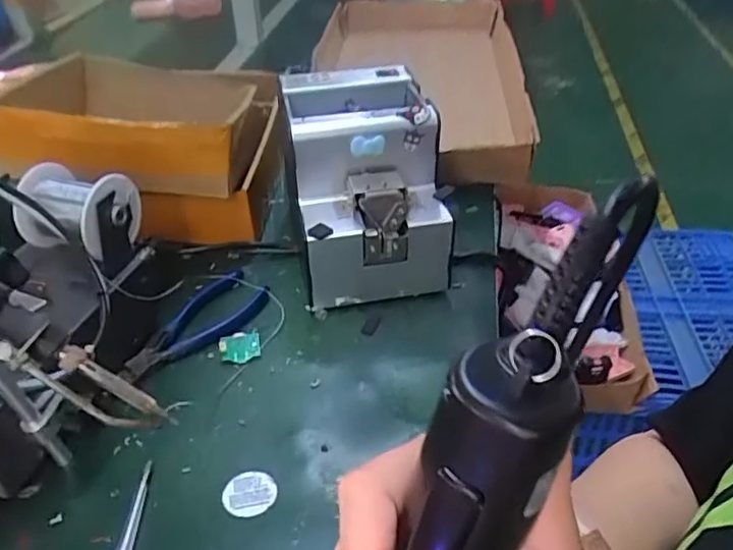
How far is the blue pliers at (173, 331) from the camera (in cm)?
52.0
